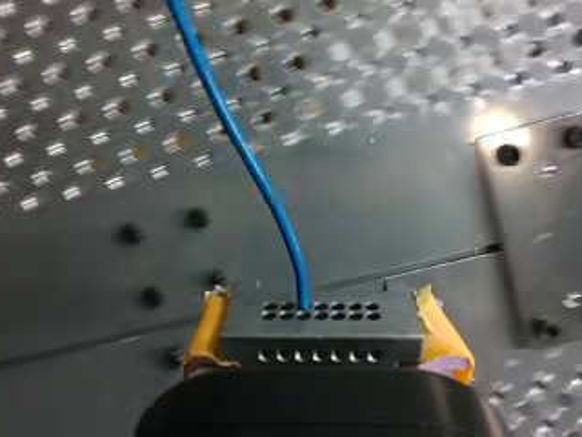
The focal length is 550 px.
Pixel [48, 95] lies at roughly 0.24m from the camera.
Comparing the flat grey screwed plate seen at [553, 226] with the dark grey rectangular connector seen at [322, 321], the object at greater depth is the flat grey screwed plate.
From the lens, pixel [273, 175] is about 0.24m away.
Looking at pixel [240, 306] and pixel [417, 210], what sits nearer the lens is pixel [240, 306].
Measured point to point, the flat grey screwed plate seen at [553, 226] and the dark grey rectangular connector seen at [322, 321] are 0.17m apart.
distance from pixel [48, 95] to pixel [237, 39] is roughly 0.08m
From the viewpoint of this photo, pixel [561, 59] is 0.23m away.
